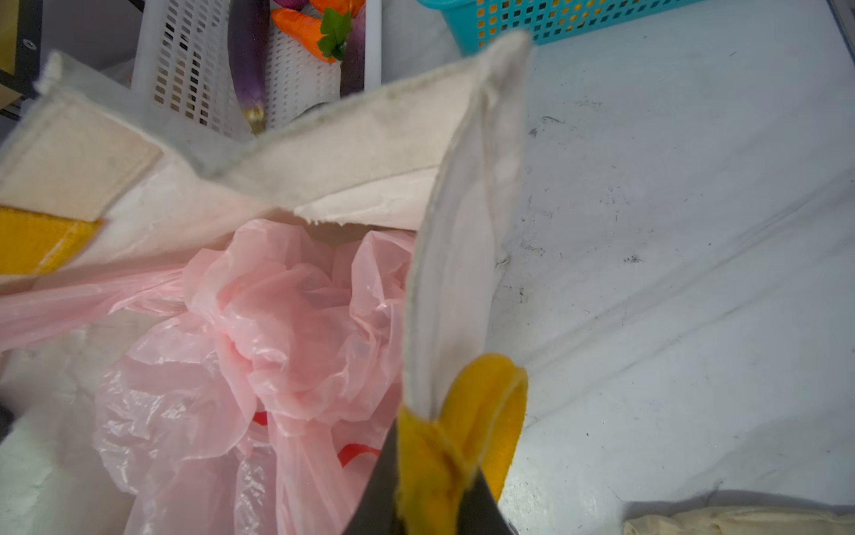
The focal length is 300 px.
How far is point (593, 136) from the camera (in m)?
0.287
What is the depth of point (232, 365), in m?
0.124
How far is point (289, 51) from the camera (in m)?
0.384
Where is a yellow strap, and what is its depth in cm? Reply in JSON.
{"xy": [443, 448], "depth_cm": 5.8}
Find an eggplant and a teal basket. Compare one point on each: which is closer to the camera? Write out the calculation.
Eggplant: pixel (250, 30), depth ≈ 36.0 cm
Teal basket: pixel (479, 19), depth ≈ 26.1 cm
Depths: 26.1 < 36.0
Closer: teal basket
